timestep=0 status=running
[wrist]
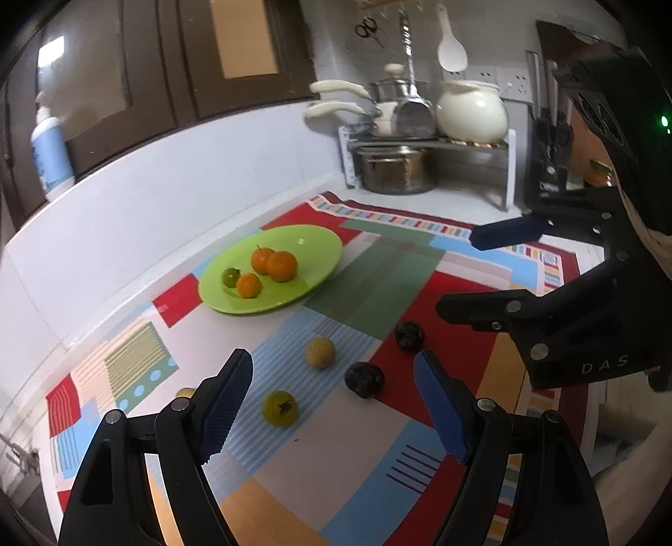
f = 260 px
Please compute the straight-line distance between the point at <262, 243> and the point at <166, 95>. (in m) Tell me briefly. Approximately 0.35 m.
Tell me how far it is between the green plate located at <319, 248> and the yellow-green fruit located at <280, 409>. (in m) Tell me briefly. Looks like 0.25 m.
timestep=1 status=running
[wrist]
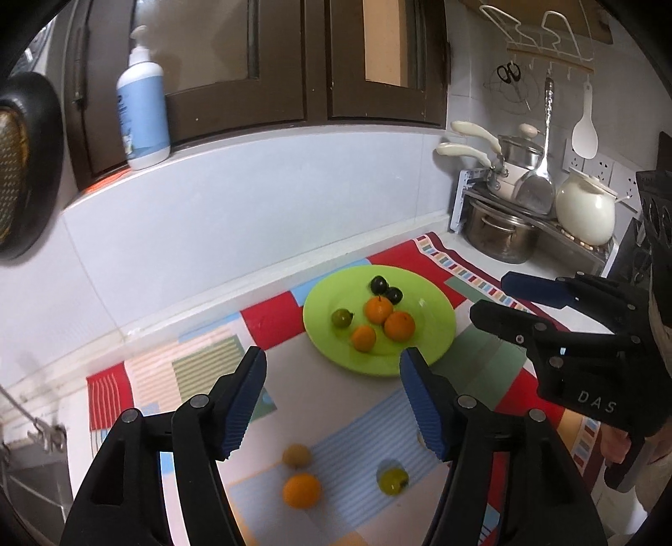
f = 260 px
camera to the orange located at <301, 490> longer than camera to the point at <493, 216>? No
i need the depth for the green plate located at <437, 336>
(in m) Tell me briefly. Estimated at 0.32 m.
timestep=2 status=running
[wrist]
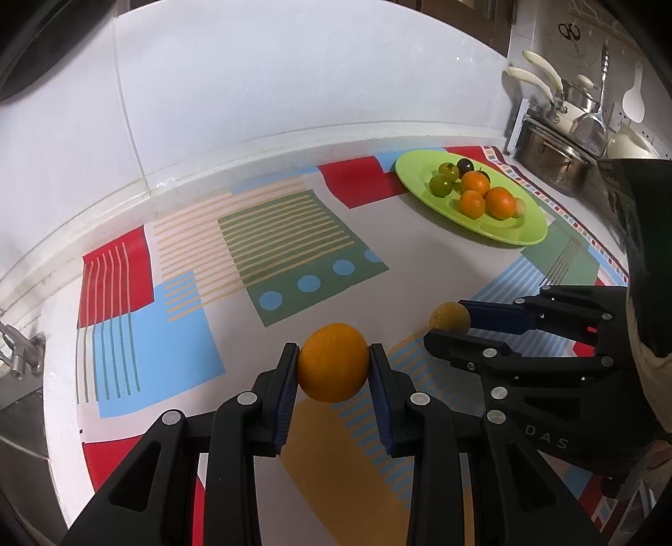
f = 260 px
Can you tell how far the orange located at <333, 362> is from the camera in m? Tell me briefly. Roughly 0.10 m from the viewpoint.
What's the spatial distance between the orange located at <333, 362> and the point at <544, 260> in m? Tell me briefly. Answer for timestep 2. Roughly 0.28 m.
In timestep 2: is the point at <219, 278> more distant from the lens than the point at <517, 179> No
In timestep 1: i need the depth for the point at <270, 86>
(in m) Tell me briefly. Somewhere near 0.29 m.
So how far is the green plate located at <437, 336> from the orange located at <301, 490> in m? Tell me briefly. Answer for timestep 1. I get 0.25 m.
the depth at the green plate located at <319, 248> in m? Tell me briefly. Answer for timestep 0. The depth is 0.37 m.
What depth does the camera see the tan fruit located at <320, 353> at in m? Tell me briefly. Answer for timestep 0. The camera is 0.21 m from the tan fruit located at <320, 353>.
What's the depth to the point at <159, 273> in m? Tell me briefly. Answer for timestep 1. I'd estimate 0.28 m.
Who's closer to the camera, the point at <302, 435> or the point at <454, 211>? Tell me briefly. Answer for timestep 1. The nearer one is the point at <302, 435>.
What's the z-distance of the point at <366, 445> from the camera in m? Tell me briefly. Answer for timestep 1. Approximately 0.22 m.
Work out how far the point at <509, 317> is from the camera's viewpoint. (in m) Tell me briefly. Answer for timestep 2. Its depth is about 0.13 m.
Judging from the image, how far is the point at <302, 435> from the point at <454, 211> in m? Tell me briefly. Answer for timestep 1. It comes to 0.55 m.
